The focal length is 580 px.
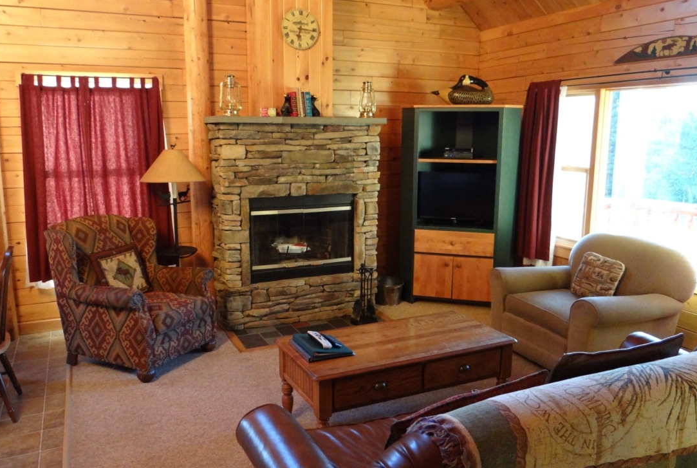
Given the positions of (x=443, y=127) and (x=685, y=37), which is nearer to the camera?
(x=685, y=37)

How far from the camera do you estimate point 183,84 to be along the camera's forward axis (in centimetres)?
458

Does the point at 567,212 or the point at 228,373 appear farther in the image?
the point at 567,212

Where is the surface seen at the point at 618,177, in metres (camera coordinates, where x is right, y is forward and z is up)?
(2.12, 4.54, 0.44)

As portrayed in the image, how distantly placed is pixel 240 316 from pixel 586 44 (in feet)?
11.4

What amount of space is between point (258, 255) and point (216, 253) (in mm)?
353

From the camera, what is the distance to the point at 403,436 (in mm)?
1455

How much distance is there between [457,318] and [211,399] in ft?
5.02

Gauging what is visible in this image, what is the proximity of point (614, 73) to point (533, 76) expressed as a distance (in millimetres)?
883

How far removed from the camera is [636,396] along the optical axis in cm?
159

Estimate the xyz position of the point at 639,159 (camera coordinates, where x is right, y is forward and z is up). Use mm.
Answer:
(2188, 4358, 561)

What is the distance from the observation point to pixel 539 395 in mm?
1526

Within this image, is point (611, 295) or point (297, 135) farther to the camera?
point (297, 135)

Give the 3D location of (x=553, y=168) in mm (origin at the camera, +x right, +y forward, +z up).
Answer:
(1715, 4837, 543)

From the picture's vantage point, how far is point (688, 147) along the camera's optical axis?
13.1 ft

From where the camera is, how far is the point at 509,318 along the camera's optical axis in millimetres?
4058

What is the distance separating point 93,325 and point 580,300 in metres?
3.01

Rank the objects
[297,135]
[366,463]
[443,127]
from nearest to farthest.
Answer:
[366,463], [297,135], [443,127]

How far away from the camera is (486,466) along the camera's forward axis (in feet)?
4.47

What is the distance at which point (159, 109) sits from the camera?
447cm

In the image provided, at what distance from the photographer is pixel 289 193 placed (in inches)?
180

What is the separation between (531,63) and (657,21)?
126 centimetres

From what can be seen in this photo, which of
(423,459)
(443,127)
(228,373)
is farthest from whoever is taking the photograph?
(443,127)
